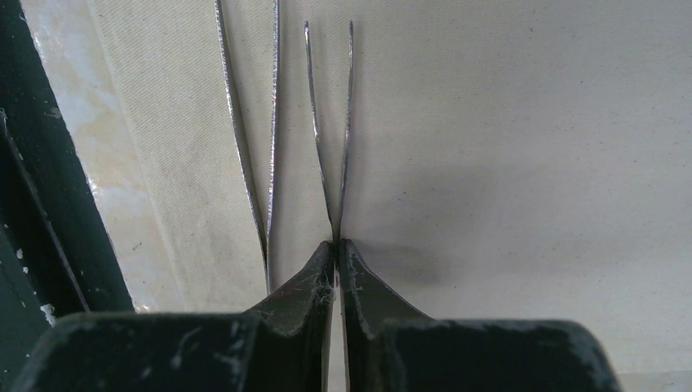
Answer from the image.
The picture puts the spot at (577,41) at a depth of 12 cm.
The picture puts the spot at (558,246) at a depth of 15 cm.
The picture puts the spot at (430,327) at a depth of 3 cm.
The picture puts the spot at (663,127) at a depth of 13 cm.
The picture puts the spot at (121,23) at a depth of 11 cm.
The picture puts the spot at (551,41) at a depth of 12 cm.
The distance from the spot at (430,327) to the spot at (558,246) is 14 cm.
